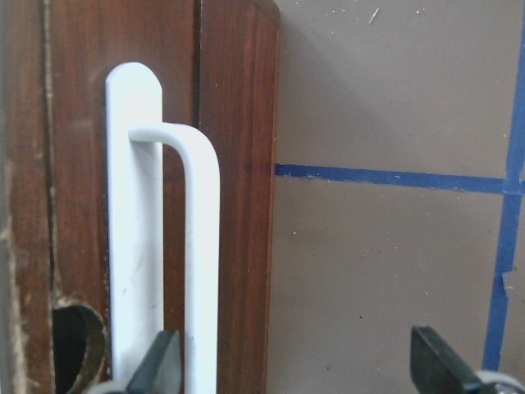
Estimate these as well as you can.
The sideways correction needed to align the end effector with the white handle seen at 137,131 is 6 cm left.
